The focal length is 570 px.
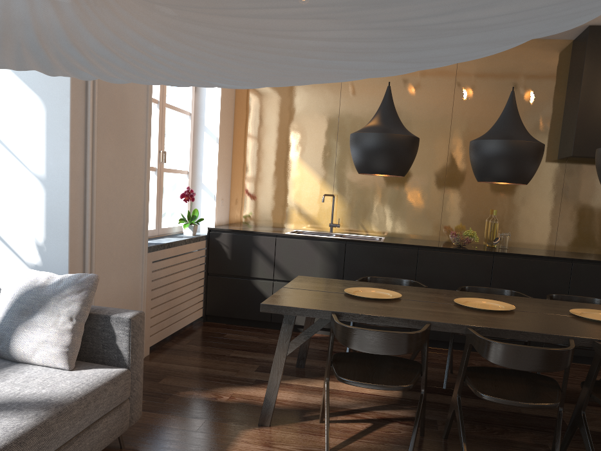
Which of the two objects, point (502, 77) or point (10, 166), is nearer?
point (10, 166)

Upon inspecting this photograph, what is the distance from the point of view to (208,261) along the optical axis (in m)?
5.25

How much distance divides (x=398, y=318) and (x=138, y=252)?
6.41 feet

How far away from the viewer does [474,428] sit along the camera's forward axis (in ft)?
10.5

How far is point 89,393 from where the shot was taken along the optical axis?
7.65ft

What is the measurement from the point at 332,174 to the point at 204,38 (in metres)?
5.10

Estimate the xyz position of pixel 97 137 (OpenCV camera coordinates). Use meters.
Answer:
(-1.15, -0.49, 3.28)

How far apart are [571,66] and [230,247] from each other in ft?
11.4

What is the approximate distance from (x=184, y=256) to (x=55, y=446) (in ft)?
9.00

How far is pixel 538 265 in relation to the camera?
4707 millimetres

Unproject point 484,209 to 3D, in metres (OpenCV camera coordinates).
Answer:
(1.76, -0.15, 5.44)

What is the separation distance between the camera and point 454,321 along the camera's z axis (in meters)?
2.89

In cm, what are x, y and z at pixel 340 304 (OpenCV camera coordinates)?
(22, 44, 314)

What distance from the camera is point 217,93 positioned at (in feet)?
17.6

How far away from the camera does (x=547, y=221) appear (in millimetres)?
5342

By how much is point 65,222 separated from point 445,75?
12.4 ft

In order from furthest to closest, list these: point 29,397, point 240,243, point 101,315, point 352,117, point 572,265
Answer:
point 352,117 → point 240,243 → point 572,265 → point 101,315 → point 29,397

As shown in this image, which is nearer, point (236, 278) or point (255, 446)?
point (255, 446)

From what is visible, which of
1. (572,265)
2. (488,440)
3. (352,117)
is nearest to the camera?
(488,440)

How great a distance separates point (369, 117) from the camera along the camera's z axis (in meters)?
5.60

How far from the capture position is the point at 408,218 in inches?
220

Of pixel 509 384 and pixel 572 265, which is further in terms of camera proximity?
pixel 572 265

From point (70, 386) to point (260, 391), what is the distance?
148 centimetres
